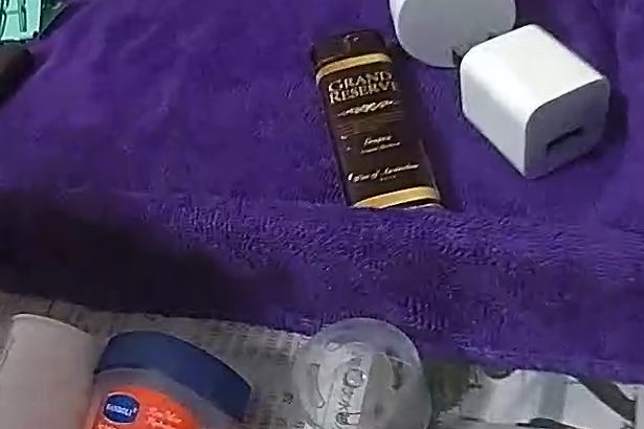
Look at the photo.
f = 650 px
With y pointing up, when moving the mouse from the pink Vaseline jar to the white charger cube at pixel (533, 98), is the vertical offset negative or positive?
positive
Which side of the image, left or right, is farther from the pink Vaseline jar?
right
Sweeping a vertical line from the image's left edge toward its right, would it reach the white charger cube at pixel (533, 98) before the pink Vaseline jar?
no
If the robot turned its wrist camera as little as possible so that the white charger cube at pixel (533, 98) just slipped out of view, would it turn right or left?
left
